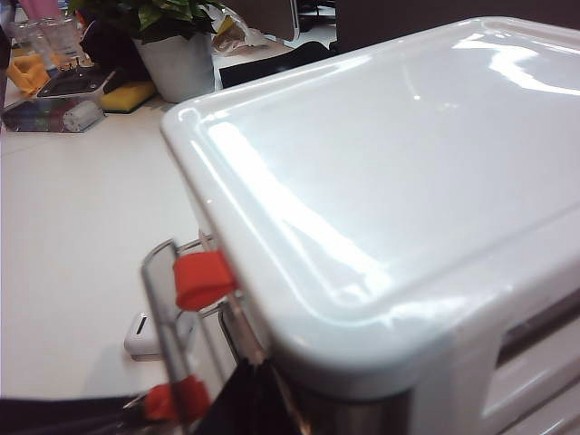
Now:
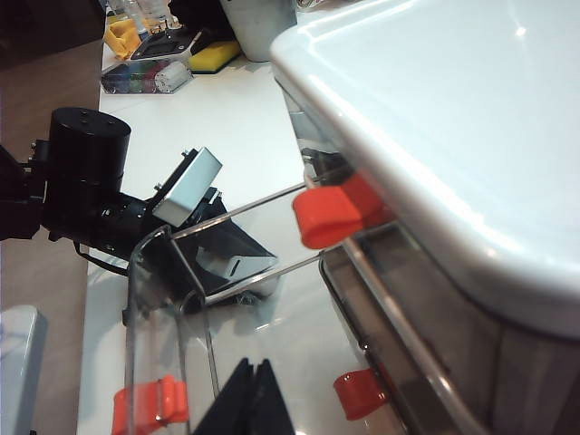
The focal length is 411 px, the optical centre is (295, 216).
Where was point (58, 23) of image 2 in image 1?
out of view
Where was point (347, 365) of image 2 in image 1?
hidden
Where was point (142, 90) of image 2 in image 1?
[49, 128]
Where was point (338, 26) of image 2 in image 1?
[222, 109]
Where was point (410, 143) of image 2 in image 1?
[264, 232]
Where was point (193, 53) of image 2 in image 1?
[106, 92]
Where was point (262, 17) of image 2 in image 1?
[177, 61]
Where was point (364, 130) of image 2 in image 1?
[229, 218]
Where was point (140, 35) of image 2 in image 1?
[48, 72]
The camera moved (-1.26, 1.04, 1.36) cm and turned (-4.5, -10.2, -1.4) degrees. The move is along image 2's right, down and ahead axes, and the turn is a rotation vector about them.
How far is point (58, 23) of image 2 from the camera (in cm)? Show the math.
Match in image 1: out of view, so can't triangulate
Estimated depth: about 324.1 cm
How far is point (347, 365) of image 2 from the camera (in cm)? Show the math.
Match in image 1: hidden, so can't triangulate
Estimated depth: about 31.1 cm
